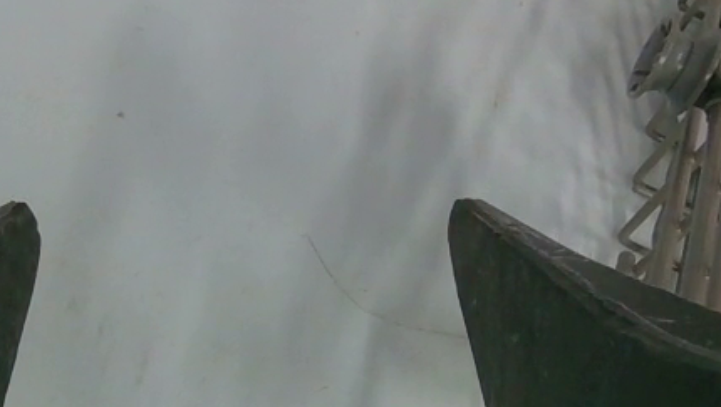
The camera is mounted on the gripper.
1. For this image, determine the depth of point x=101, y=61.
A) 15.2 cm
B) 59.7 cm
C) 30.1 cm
C) 30.1 cm
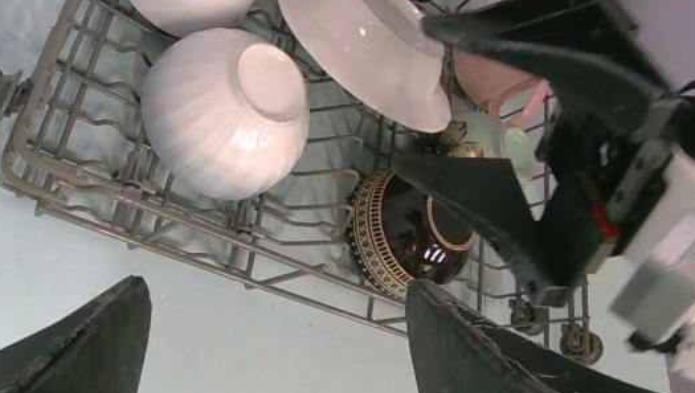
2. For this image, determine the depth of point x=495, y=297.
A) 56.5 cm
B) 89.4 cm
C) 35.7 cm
A) 56.5 cm
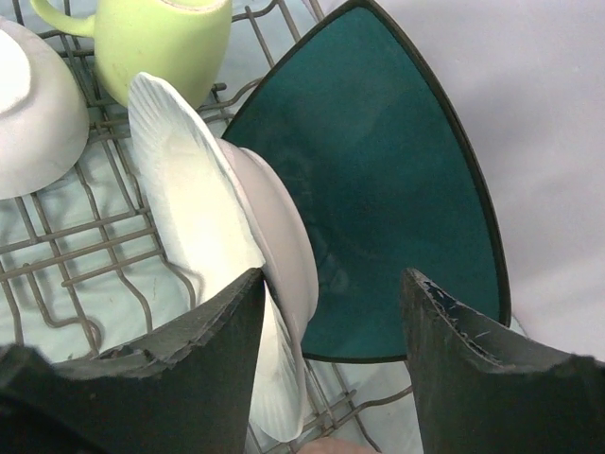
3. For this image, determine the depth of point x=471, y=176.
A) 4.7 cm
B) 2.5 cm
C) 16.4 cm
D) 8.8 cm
C) 16.4 cm
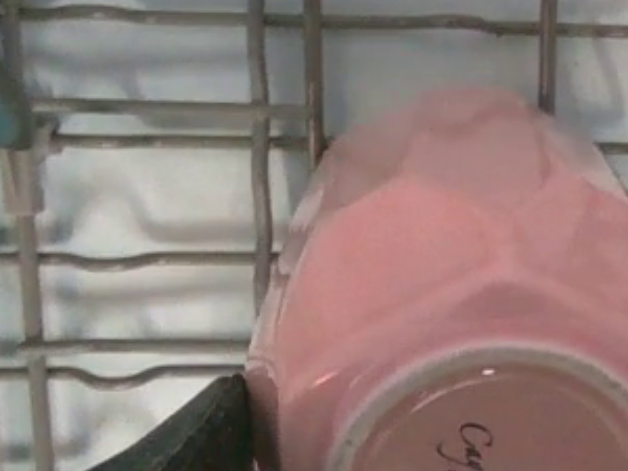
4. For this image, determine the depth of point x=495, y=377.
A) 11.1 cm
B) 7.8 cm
A) 11.1 cm
